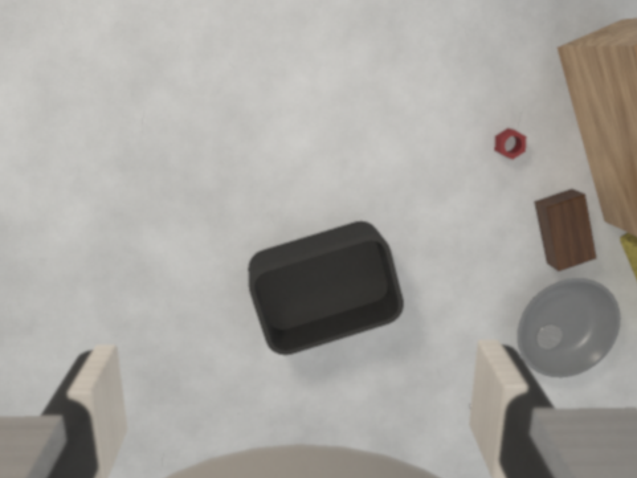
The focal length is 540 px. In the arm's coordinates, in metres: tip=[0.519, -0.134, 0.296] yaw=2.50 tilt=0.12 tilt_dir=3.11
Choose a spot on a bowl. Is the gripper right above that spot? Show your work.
Bowl: pixel (578, 323)
Spot straight below the gripper: (261, 175)
Gap right in the image ~ 0.251 m
Gap up in the image ~ -0.129 m
Image right, in the arm's axes = (cos(yaw), sin(yaw)) = (cos(2.50), sin(2.50)) = (-0.801, 0.598)
Image up, in the arm's axes = (-sin(yaw), cos(yaw)) = (-0.598, -0.801)
Move = gap right * image right + gap up * image up = 0.251 * (-0.801, 0.598) + (-0.129) * (-0.598, -0.801) = (-0.124, 0.253) m
Goal = tip + move = (0.519, -0.134) + (-0.124, 0.253) = (0.395, 0.119) m
Length of the move = sqrt((-0.124)**2 + 0.253**2) = 0.282 m
Lined up (within 0.02 m)? 0.282 >= 0.02, so no
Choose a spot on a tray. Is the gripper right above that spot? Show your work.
Tray: pixel (325, 287)
Spot straight below the gripper: (261, 175)
Gap right in the image ~ 0.046 m
Gap up in the image ~ -0.087 m
Image right, in the arm's axes = (cos(yaw), sin(yaw)) = (cos(2.50), sin(2.50)) = (-0.801, 0.598)
Image up, in the arm's axes = (-sin(yaw), cos(yaw)) = (-0.598, -0.801)
Move = gap right * image right + gap up * image up = 0.046 * (-0.801, 0.598) + (-0.087) * (-0.598, -0.801) = (0.015, 0.097) m
Goal = tip + move = (0.519, -0.134) + (0.015, 0.097) = (0.534, -0.037) m
Length of the move = sqrt(0.015**2 + 0.097**2) = 0.098 m
Lined up (within 0.02 m)? 0.098 >= 0.02, so no
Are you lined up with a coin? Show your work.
Coin: pixel (548, 336)
Spot straight below the gripper: (261, 175)
Gap right in the image ~ 0.227 m
Gap up in the image ~ -0.138 m
Image right, in the arm's axes = (cos(yaw), sin(yaw)) = (cos(2.50), sin(2.50)) = (-0.801, 0.598)
Image up, in the arm's axes = (-sin(yaw), cos(yaw)) = (-0.598, -0.801)
Move = gap right * image right + gap up * image up = 0.227 * (-0.801, 0.598) + (-0.138) * (-0.598, -0.801) = (-0.099, 0.246) m
Goal = tip + move = (0.519, -0.134) + (-0.099, 0.246) = (0.420, 0.112) m
Length of the move = sqrt((-0.099)**2 + 0.246**2) = 0.265 m
Lined up (within 0.02 m)? 0.265 >= 0.02, so no
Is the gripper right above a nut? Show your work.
Nut: pixel (517, 147)
Spot straight below the gripper: (261, 175)
Gap right in the image ~ 0.187 m
Gap up in the image ~ 0.016 m
Image right, in the arm's axes = (cos(yaw), sin(yaw)) = (cos(2.50), sin(2.50)) = (-0.801, 0.598)
Image up, in the arm's axes = (-sin(yaw), cos(yaw)) = (-0.598, -0.801)
Move = gap right * image right + gap up * image up = 0.187 * (-0.801, 0.598) + 0.016 * (-0.598, -0.801) = (-0.159, 0.099) m
Goal = tip + move = (0.519, -0.134) + (-0.159, 0.099) = (0.360, -0.035) m
Length of the move = sqrt((-0.159)**2 + 0.099**2) = 0.187 m
Lined up (within 0.02 m)? 0.187 >= 0.02, so no
